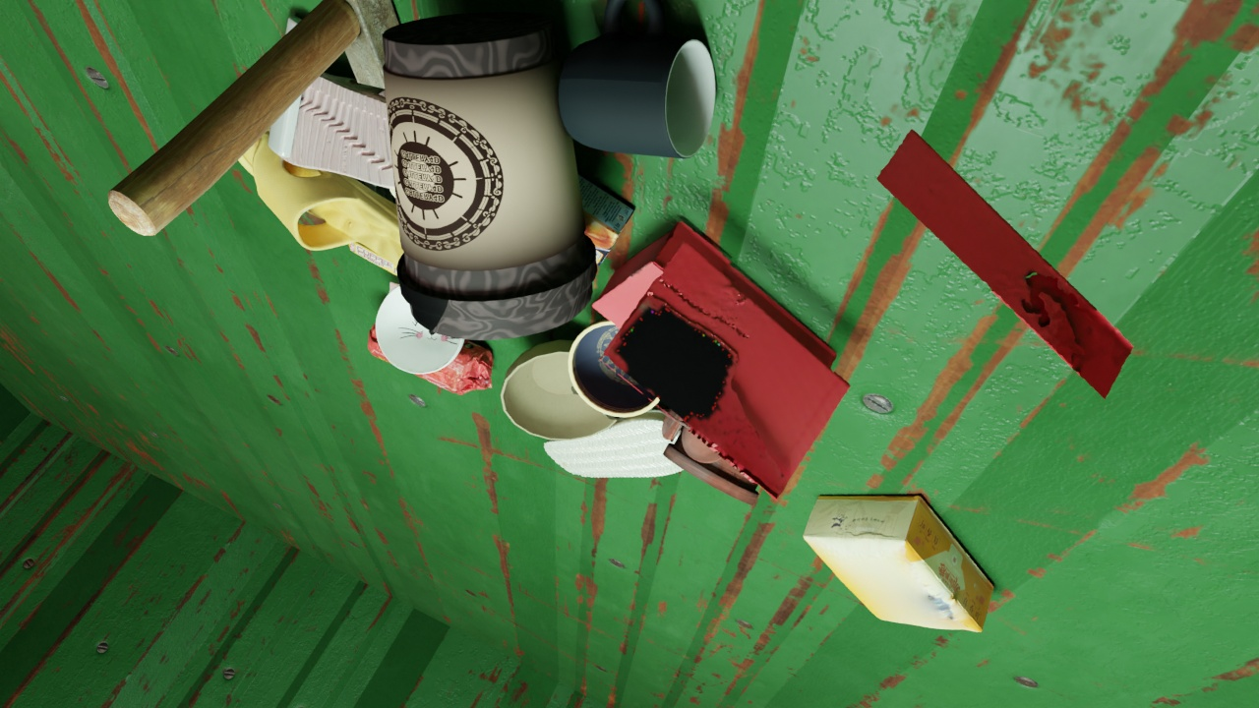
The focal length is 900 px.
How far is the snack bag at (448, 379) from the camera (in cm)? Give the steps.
Edge pixels: (366, 347), (492, 366)
True size across the line of sight: about 16.9 cm
Apparent size = sqrt((492 - 366)^2 + (366 - 347)^2) = 127 px
Distance from the camera = focal length * true size / apparent size = 900 * 16.9 / 127 = 119.8 cm
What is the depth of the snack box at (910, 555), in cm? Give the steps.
Edge pixels: (846, 495), (967, 631)
True size across the line of sight: about 21.9 cm
Apparent size = sqrt((967 - 846)^2 + (631 - 495)^2) = 182 px
Distance from the camera = focal length * true size / apparent size = 900 * 21.9 / 182 = 108.3 cm
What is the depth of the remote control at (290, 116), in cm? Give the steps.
Edge pixels: (297, 23), (278, 156)
True size across the line of sight: about 13.0 cm
Apparent size = sqrt((297 - 278)^2 + (156 - 23)^2) = 134 px
Distance from the camera = focal length * true size / apparent size = 900 * 13.0 / 134 = 87.3 cm
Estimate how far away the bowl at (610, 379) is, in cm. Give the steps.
Edge pixels: (587, 327), (638, 416)
True size across the line of sight: about 11.4 cm
Apparent size = sqrt((638 - 587)^2 + (416 - 327)^2) = 103 px
Distance from the camera = focal length * true size / apparent size = 900 * 11.4 / 103 = 99.6 cm
